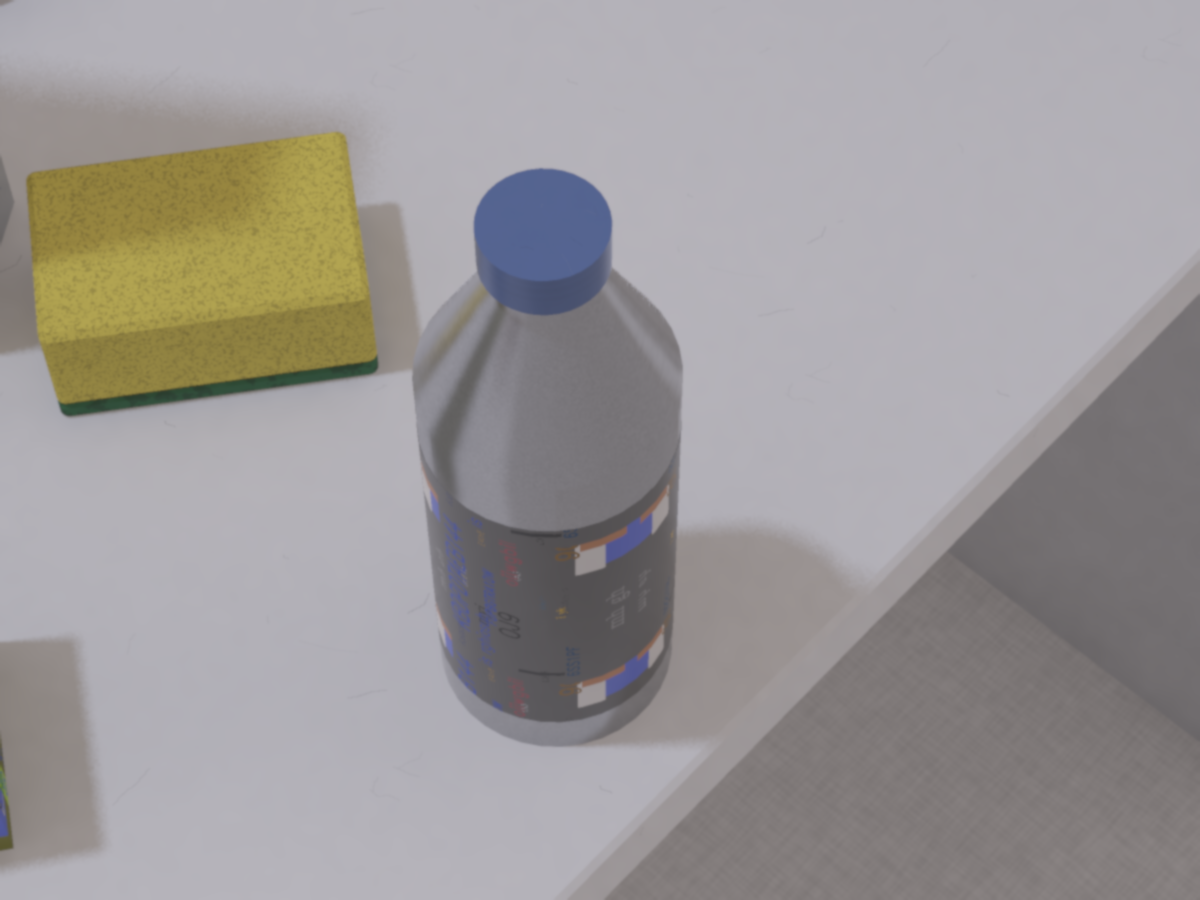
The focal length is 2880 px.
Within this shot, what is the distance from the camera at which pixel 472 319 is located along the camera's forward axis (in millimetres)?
642

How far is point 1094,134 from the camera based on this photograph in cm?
87.6

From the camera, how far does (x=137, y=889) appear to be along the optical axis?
0.747 m

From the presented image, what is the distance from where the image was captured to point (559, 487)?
2.145 ft

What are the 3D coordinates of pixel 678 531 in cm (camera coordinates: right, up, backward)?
(2.2, -2.3, -80.3)

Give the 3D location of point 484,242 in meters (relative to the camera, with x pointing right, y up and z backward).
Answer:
(-0.025, 0.045, -0.618)

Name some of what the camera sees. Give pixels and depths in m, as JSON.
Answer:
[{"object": "bottle", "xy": [550, 470], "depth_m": 0.651}]

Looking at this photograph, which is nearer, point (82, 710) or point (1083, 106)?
point (82, 710)

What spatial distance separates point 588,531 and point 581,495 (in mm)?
17

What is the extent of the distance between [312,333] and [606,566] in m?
0.155

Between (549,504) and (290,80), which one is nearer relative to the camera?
(549,504)

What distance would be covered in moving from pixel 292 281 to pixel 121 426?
0.069m

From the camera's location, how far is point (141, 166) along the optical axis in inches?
32.25

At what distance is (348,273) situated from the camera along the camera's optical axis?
0.800 m

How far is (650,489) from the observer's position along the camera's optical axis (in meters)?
0.676

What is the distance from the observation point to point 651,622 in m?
0.735

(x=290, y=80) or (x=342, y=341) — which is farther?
(x=290, y=80)

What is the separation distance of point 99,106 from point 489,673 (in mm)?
248
